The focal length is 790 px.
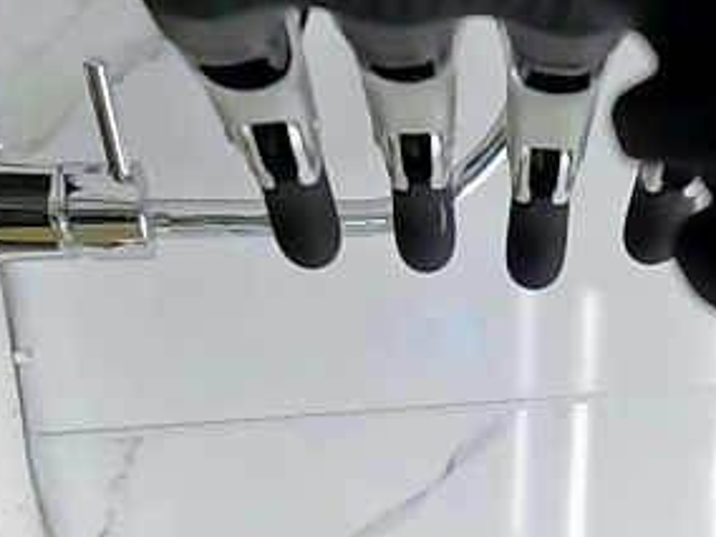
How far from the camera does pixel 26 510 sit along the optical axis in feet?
1.701

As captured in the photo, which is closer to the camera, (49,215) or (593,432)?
(49,215)

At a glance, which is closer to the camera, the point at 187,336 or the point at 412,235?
the point at 412,235

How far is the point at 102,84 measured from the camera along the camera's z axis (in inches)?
15.65

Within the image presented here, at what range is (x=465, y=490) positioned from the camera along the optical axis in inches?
22.74

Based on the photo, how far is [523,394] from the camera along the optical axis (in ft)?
1.890

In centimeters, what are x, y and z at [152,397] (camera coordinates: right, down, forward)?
(-13.4, 8.7, 55.1)

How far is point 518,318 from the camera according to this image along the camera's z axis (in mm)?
571

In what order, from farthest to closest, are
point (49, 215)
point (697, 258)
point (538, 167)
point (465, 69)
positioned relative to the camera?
1. point (465, 69)
2. point (49, 215)
3. point (538, 167)
4. point (697, 258)

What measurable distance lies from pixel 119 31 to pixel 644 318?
1.264ft

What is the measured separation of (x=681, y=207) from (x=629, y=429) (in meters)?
0.478

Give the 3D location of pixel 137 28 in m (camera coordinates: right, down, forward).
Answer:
(-0.123, -0.134, 0.535)

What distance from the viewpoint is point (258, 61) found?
13.0 cm

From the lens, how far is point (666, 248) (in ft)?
0.519

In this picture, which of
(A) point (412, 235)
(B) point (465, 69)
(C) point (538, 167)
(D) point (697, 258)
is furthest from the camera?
(B) point (465, 69)

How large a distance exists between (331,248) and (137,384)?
40.2cm

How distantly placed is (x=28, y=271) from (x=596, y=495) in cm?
41.6

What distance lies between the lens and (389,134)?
15.6cm

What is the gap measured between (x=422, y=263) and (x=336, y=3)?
0.109 meters

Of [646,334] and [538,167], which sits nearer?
[538,167]

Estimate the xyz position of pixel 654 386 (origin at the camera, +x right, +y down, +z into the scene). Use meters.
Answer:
(0.226, 0.088, 0.584)

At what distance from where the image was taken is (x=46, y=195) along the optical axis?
1.300 feet

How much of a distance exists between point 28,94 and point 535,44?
46.6cm
